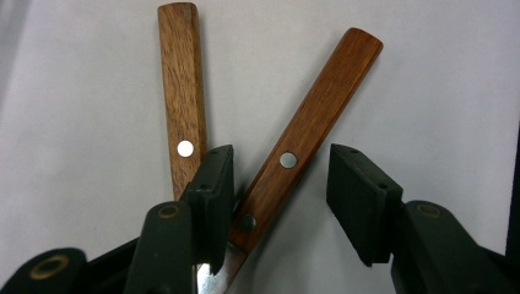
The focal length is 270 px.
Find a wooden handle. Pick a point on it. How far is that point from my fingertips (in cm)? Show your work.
Where the fingertips would meet: at (282, 165), depth ~ 11.4 cm
Wooden handle: at (178, 14), depth ~ 10.6 cm
Forward = object depth - fingertip depth = 10.6 - 11.4 = -0.8 cm
Right of the fingertips ~ -4.2 cm
Down from the fingertips ~ -6.1 cm
Distance = sqrt(forward**2 + right**2 + down**2) = sqrt((-0.8)**2 + (-4.2)**2 + (-6.1)**2) = 7.4 cm
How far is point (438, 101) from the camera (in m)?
0.113
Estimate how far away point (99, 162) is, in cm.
11.0
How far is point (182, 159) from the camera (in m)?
0.100
